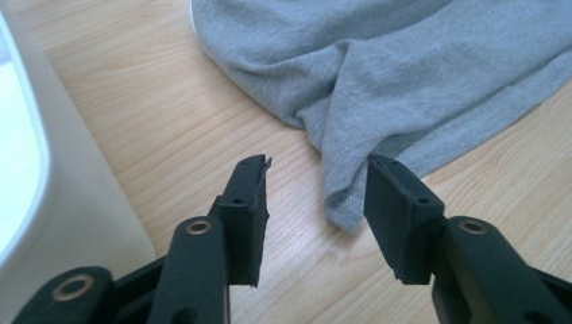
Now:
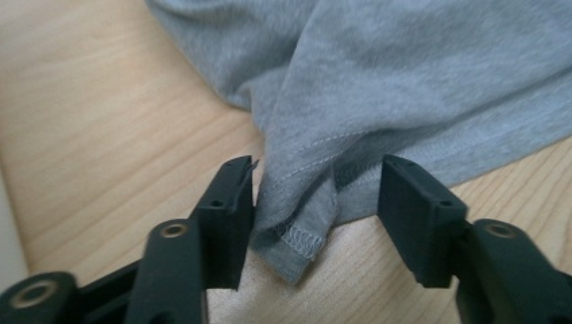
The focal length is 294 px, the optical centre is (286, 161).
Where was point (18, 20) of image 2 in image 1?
[81, 41]
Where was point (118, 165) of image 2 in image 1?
[167, 134]
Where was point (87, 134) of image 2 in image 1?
[143, 115]
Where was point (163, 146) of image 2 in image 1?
[198, 122]
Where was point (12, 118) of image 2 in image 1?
[87, 105]
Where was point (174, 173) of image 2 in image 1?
[207, 138]
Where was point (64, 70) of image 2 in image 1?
[121, 75]
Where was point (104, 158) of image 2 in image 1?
[157, 130]
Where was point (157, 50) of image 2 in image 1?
[188, 63]
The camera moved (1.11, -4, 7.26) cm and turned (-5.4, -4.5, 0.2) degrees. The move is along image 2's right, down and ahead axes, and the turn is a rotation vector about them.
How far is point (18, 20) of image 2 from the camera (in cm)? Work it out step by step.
Same point in image 1: (81, 41)
Lens distortion: small
With the camera's turn undone = (81, 41) rotated by (5.4, 4.5, -0.2) degrees = (105, 15)
Shift in x = 105 - 18 = 87 px
Pixels from centre = 105 - 286 = -181 px
Depth = (focal length · move right - pixels from centre · move ahead) / shift = (294 · 1.11 - (-181) · 7.26) / 87 = (326.34 - (-1314.06)) / 87 = 1640.4 / 87 = 18.9 cm
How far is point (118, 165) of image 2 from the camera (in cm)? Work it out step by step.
Same point in image 1: (167, 134)
Lens distortion: small
With the camera's turn undone = (167, 134) rotated by (5.4, 4.5, -0.2) degrees = (192, 107)
Shift in x = 192 - 118 = 74 px
Pixels from centre = 192 - 286 = -94 px
Depth = (focal length · move right - pixels from centre · move ahead) / shift = (294 · 1.11 - (-94) · 7.26) / 74 = (326.34 - (-682.44)) / 74 = 1008.78 / 74 = 13.6 cm
